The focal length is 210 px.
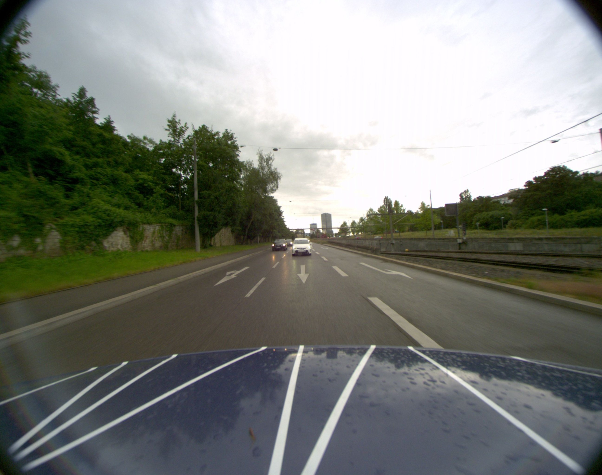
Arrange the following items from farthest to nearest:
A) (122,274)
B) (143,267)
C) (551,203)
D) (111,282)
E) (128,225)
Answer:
1. (551,203)
2. (128,225)
3. (143,267)
4. (122,274)
5. (111,282)

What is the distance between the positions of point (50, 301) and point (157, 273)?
4492 millimetres

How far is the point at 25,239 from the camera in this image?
30.9 ft

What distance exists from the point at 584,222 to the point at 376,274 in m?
48.5

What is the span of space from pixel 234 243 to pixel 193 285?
32.2 metres

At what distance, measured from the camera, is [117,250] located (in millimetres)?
14087

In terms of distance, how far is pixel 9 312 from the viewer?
493 centimetres

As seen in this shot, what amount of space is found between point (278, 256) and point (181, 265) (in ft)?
27.8

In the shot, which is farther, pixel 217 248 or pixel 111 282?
pixel 217 248

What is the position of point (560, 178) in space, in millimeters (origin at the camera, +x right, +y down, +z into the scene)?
(50469, -11959, 41245)

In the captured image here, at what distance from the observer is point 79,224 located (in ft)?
38.2

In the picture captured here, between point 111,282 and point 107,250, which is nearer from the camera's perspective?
point 111,282

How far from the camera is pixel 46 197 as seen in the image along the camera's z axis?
37.1 feet

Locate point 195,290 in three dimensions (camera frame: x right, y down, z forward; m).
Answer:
(-3.68, 1.73, 7.27)

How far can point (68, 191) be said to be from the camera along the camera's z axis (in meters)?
14.3

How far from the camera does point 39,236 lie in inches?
389

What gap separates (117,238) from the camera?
14126 millimetres

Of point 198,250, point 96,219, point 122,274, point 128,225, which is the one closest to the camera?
point 122,274

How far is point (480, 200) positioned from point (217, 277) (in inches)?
3333

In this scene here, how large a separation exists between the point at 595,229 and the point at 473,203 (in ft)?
180

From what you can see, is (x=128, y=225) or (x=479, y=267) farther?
(x=128, y=225)

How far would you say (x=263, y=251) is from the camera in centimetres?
2704

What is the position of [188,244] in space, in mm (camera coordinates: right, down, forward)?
(-12432, 482, 23034)
